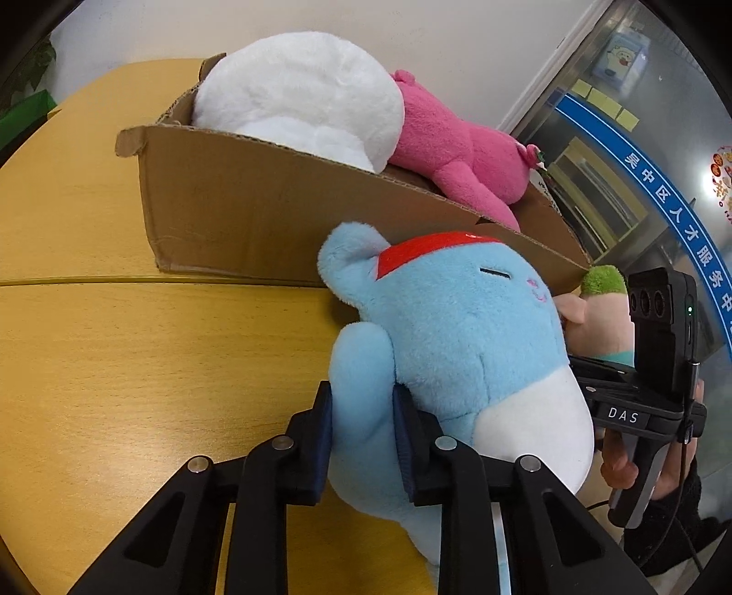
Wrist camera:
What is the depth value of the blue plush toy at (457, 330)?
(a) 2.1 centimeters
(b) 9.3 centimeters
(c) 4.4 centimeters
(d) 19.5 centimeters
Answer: b
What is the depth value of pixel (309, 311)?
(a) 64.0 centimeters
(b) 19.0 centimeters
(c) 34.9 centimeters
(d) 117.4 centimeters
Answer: b
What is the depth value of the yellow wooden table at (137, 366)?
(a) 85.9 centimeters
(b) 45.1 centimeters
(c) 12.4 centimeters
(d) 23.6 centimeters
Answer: c
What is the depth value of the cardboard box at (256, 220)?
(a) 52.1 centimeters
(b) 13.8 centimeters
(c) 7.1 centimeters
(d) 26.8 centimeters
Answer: b
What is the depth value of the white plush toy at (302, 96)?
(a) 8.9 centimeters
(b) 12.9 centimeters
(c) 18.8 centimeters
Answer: b
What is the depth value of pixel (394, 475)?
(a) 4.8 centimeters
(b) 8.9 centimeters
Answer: b
